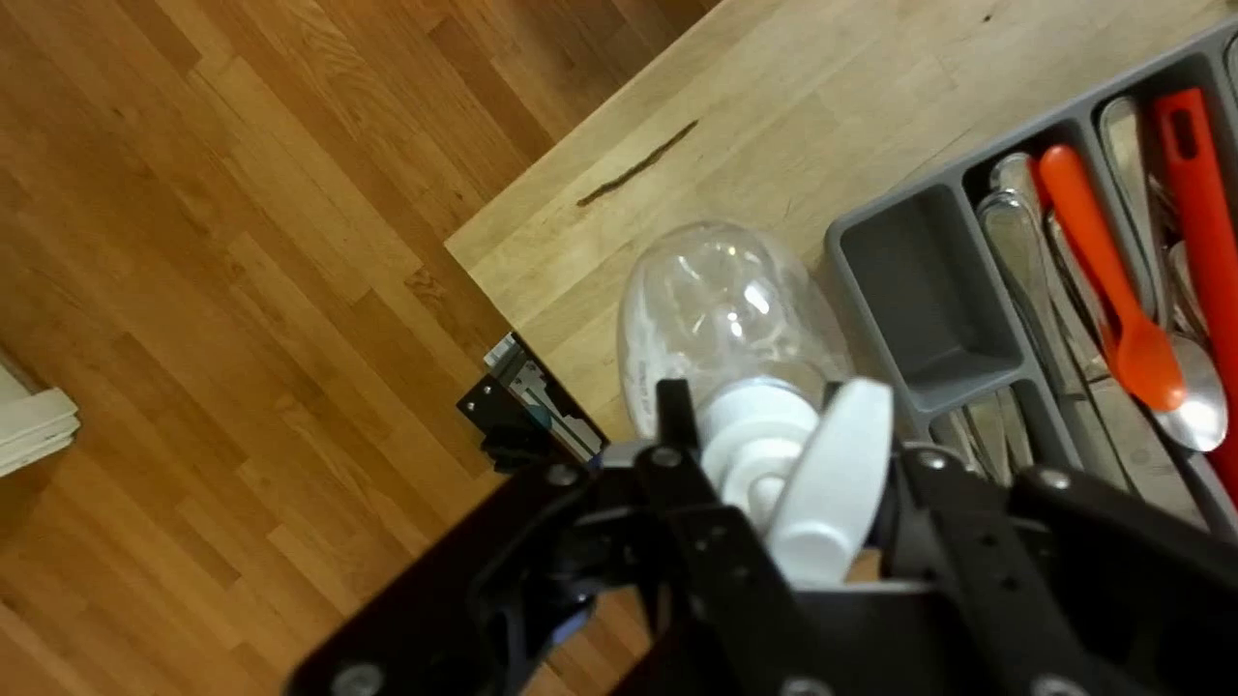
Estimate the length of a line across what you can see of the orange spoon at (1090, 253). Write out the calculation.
Real size ≈ 15.3 cm
Edge pixels: (1043, 157), (1168, 411)
Apparent size = √((1168 - 1043)² + (411 - 157)²) = 283 px
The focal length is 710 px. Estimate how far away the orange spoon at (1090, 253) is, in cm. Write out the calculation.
Distance = focal length · real size / apparent size = 710 · 15.3 / 283 = 38.4 cm
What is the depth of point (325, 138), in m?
1.32
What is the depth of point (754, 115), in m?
0.39
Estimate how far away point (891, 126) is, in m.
0.39
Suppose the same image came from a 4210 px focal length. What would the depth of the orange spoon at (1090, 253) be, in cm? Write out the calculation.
Distance = focal length · real size / apparent size = 4210 · 15.3 / 283 = 227.6 cm
